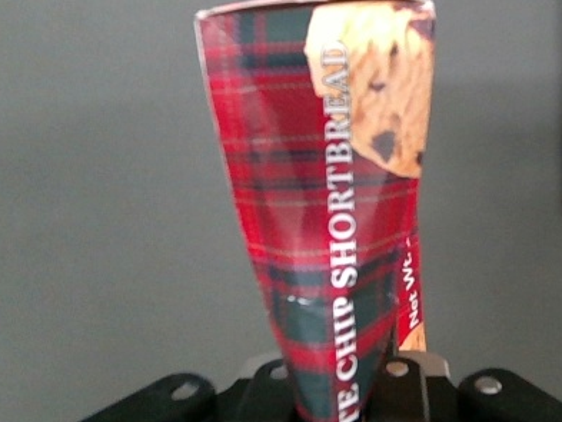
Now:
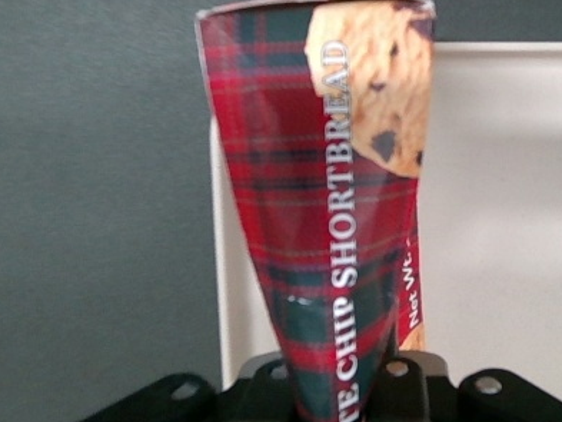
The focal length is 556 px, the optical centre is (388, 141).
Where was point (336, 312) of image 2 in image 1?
moved
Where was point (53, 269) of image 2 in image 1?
[476, 5]
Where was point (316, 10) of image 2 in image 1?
moved
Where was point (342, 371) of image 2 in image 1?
moved
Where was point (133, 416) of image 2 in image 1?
on the gripper
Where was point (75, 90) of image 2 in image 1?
out of view
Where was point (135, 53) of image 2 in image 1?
out of view
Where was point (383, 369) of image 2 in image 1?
on the gripper
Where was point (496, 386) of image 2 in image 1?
on the gripper
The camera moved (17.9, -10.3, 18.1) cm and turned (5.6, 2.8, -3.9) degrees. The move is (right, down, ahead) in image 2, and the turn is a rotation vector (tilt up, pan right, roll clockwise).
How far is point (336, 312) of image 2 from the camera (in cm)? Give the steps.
Same point in image 1: it moved, so can't triangulate
Depth by eye ≈ 9.9 cm
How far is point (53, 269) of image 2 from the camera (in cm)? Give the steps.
Same point in image 1: (476, 5)
Lens distortion: small
With the camera's turn undone = (476, 5) rotated by (-5.6, -2.8, 3.9) degrees = (454, 67)
Shift in x = 454 − 53 = 401 px
Pixels from centre = 454 − 388 = 66 px
Depth = (focal length × move right − pixels from centre × move ahead) / shift = (556 × 17.9 − 66 × 18.1) / 401 = (9952.4 − 1194.6) / 401 = 8757.8 / 401 = 21.8 cm
